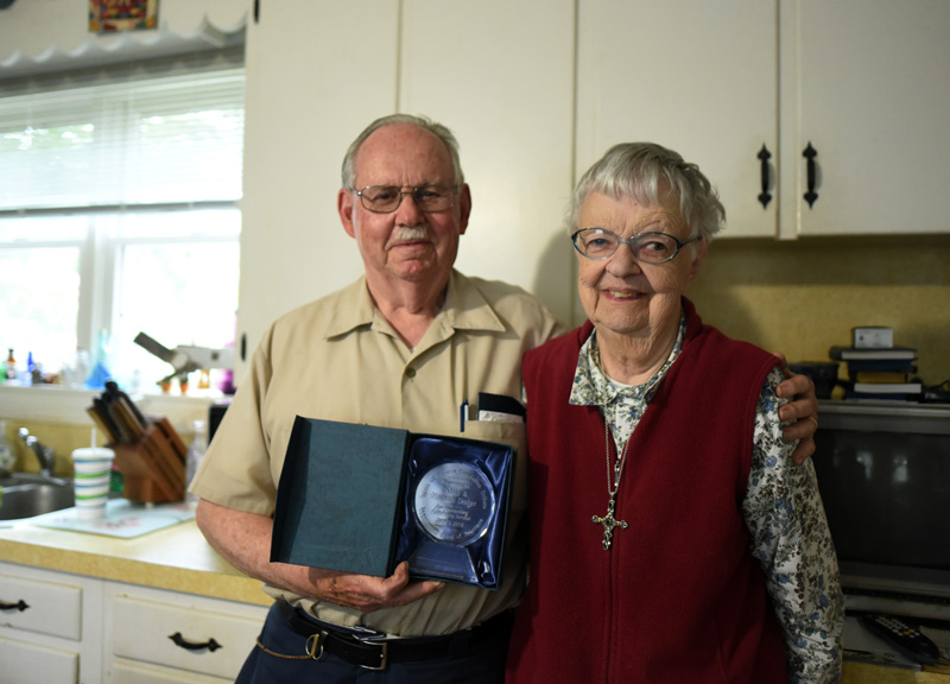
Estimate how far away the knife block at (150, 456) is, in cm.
200.4
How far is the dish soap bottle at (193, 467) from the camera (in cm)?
201.0
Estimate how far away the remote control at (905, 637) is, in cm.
119.6
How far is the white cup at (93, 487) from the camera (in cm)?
180.7
